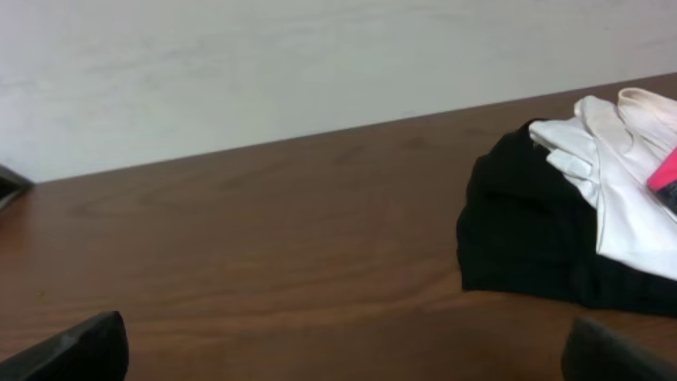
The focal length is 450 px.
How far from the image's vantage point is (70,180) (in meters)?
0.644

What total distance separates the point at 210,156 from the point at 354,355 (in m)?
0.414

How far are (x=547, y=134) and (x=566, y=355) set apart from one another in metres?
0.302

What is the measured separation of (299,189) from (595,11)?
1.434 feet

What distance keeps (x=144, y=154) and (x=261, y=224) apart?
28.0cm

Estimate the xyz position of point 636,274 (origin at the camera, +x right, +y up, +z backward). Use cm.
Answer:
(18.9, -5.4, -27.7)

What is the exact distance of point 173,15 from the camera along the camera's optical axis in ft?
1.782

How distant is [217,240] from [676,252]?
37.4cm

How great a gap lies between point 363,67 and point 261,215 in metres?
0.246

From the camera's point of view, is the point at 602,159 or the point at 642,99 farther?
the point at 642,99

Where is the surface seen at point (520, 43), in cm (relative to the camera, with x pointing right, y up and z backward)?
(23.6, 19.2, -57.2)

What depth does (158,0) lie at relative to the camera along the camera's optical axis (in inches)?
21.02

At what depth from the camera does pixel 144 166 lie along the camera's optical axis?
0.642 meters

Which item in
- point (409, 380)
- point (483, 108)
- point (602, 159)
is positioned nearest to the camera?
point (409, 380)

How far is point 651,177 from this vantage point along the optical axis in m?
0.290

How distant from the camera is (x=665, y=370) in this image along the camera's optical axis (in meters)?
0.069

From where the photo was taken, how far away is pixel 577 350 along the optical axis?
90 mm

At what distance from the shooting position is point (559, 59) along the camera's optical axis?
584 millimetres

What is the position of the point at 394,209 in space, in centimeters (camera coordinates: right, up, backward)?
(5.5, -1.8, -43.9)

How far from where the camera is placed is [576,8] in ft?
1.812

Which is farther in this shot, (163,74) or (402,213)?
(163,74)

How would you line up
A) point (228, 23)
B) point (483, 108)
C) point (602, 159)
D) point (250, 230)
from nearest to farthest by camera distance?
point (602, 159), point (250, 230), point (228, 23), point (483, 108)

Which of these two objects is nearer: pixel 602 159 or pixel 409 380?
pixel 409 380
